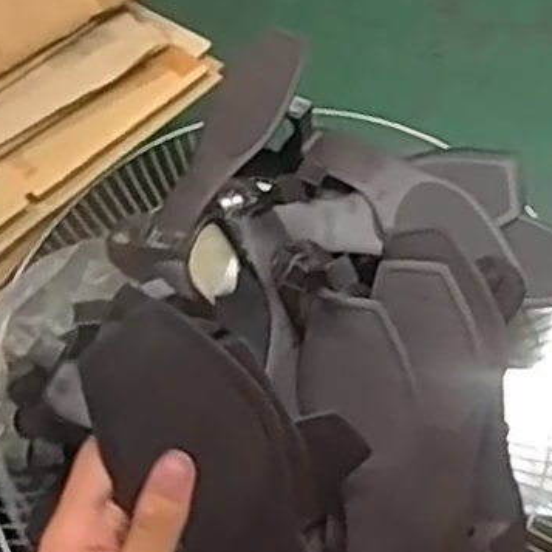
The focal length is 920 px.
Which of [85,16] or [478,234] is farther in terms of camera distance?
[85,16]

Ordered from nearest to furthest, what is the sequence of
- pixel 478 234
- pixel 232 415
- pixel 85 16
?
pixel 232 415 → pixel 478 234 → pixel 85 16

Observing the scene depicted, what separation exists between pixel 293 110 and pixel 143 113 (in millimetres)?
124

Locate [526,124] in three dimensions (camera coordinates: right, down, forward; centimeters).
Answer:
(23.4, -14.2, 85.1)

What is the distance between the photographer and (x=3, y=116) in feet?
2.379

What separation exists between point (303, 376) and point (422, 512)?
116 mm

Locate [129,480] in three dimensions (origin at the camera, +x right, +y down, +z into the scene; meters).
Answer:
(-0.065, 0.090, 0.418)

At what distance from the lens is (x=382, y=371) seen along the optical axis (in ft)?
2.020

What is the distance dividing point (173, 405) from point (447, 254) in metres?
0.273

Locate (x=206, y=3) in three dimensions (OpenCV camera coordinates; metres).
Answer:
(-0.069, -0.271, 0.897)

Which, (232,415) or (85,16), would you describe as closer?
(232,415)

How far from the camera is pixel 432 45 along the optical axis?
2.962 feet

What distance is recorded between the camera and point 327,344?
2.022ft

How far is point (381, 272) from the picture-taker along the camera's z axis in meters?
0.634

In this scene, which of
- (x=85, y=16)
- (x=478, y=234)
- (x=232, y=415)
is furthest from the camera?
(x=85, y=16)

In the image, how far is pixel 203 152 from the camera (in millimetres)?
731

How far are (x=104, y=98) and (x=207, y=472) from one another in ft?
1.291

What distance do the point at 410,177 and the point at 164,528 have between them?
363 millimetres

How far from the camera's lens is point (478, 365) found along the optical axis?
618 mm

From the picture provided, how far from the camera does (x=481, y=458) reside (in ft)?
2.024

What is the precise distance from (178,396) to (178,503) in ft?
0.150

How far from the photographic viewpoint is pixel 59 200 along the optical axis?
2.311 feet
